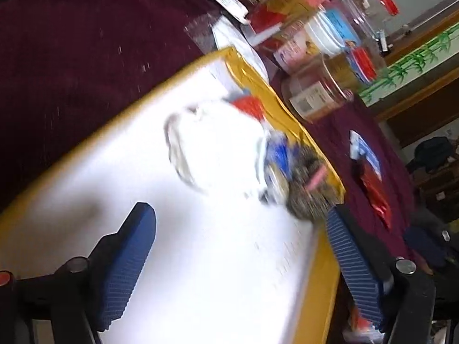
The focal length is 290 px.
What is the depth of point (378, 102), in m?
1.460
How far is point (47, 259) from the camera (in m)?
0.118
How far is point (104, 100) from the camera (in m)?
0.200
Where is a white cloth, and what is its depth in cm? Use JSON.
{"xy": [218, 144], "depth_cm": 23.0}
